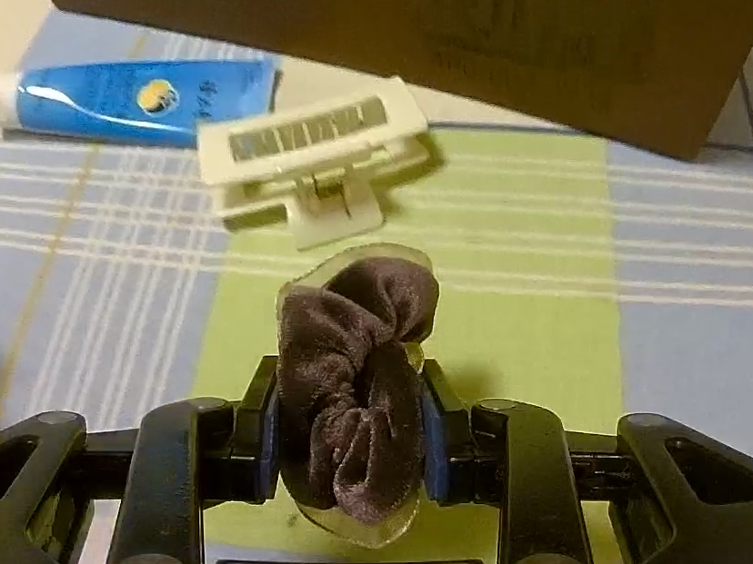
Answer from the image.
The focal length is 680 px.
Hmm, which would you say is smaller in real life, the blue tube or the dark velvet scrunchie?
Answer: dark velvet scrunchie
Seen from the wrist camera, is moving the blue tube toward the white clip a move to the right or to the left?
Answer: right
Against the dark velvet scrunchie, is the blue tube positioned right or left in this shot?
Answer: left
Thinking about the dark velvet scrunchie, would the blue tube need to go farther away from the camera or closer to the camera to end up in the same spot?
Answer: closer
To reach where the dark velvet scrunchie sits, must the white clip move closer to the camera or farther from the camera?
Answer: closer
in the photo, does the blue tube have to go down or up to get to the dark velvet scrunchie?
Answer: down
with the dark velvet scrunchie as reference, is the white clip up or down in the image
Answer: up
